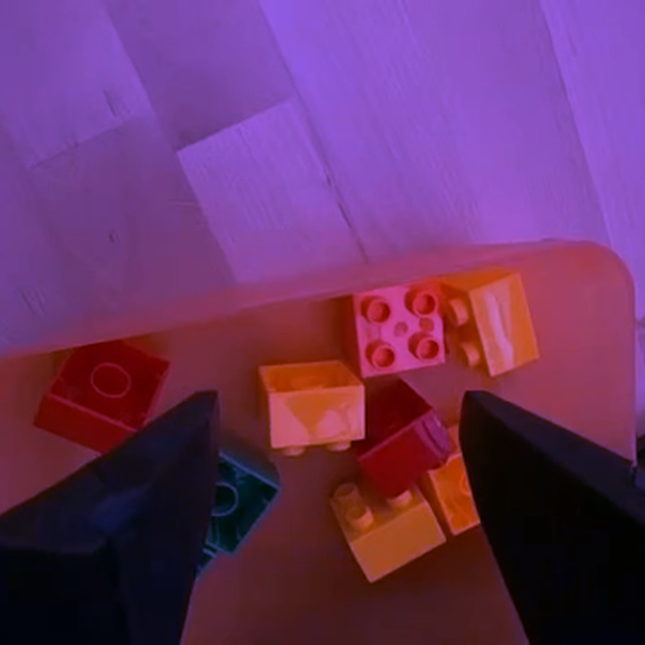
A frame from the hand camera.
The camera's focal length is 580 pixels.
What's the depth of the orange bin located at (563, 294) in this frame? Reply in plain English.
The distance between the camera and the orange bin located at (563, 294) comes out to 18.0 cm.

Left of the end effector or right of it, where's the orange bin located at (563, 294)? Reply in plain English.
With respect to the fingers, the orange bin located at (563, 294) is located on the right.

